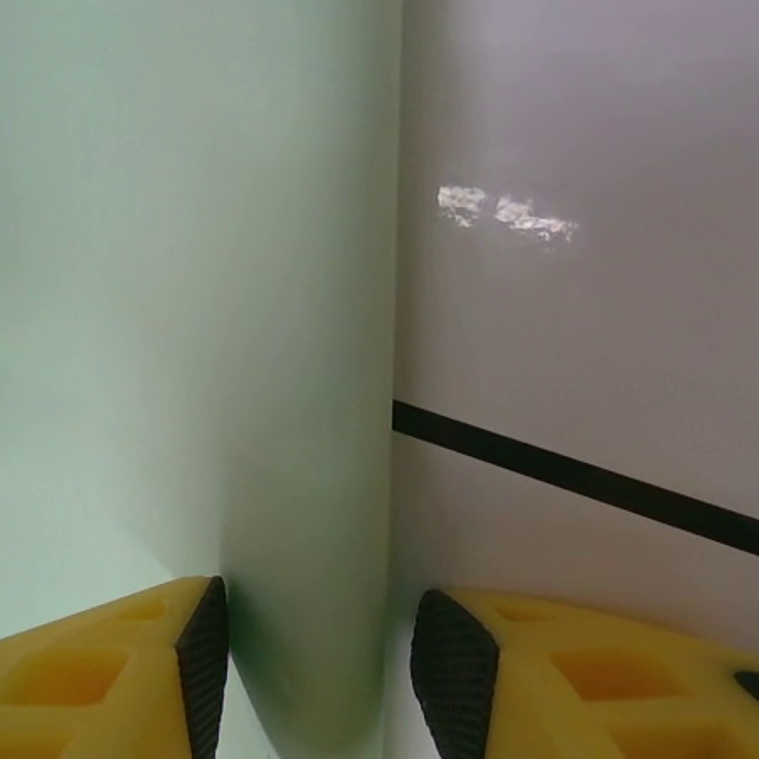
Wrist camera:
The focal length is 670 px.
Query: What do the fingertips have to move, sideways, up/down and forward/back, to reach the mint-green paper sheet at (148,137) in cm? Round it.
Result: left by 2 cm, up by 6 cm, forward by 2 cm
